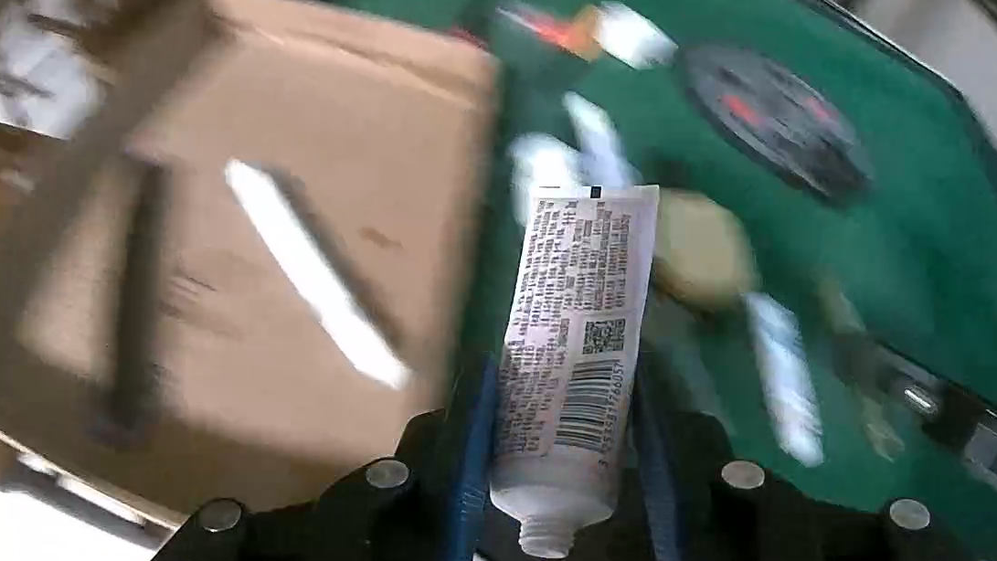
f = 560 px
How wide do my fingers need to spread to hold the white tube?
0.030 m
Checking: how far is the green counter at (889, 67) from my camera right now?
0.750 m
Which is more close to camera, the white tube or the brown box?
the white tube
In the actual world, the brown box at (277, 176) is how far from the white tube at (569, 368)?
0.219 m
